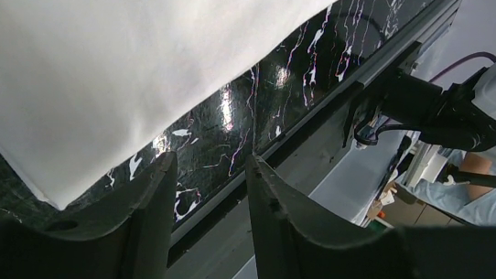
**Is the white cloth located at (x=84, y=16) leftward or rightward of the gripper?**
left

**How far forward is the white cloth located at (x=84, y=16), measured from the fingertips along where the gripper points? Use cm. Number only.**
2.0

